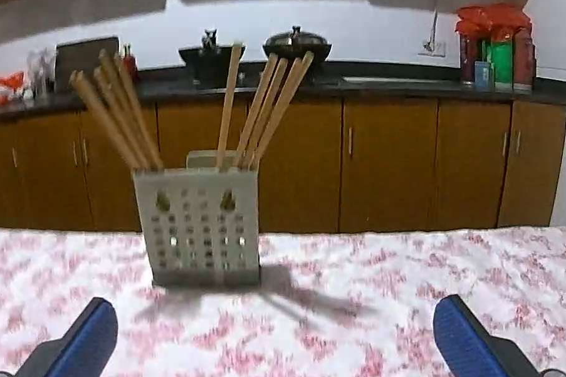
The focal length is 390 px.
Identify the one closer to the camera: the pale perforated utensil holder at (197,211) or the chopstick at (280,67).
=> That would be the chopstick.
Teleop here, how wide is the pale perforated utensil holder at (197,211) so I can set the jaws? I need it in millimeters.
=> I'd put it at 131 mm.
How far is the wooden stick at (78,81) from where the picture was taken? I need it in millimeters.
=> I'd estimate 307 mm.
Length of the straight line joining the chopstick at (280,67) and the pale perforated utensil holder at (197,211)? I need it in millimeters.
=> ~177 mm
